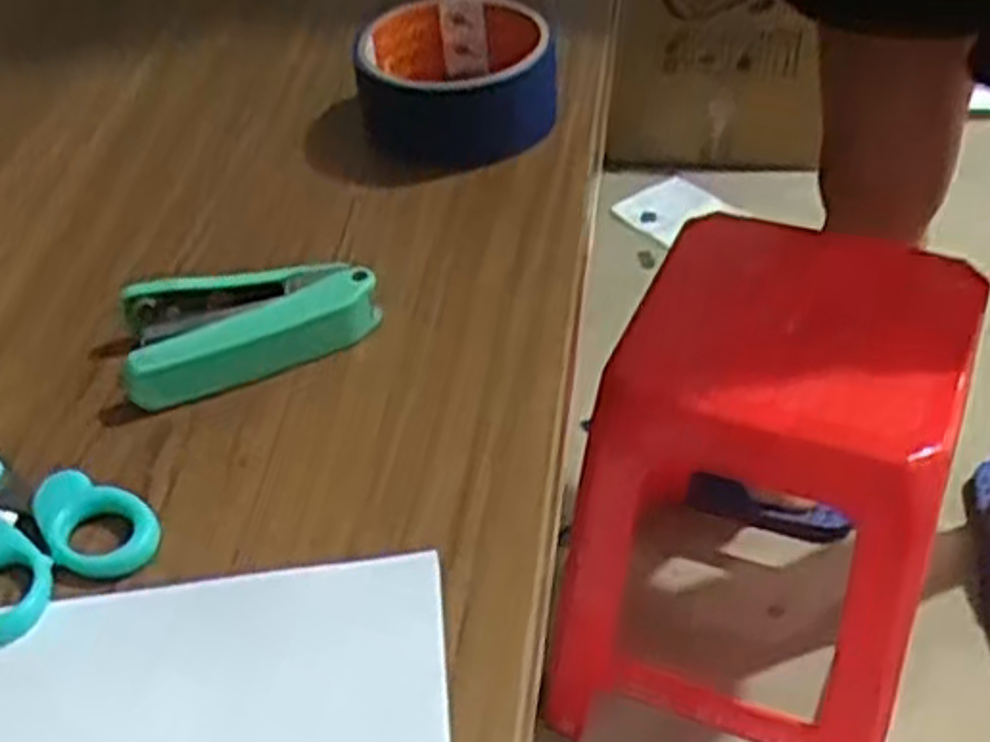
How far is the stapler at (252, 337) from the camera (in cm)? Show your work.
Endpoints: (129, 350), (379, 325)
True span ≈ 8.9 cm
Span in the image = √((379 − 129)² + (350 − 325)²) = 251 px
Focal length ≈ 1140 px
Distance = focal length × true span / span in the image = 1140 × 8.9 / 251 = 40.4 cm
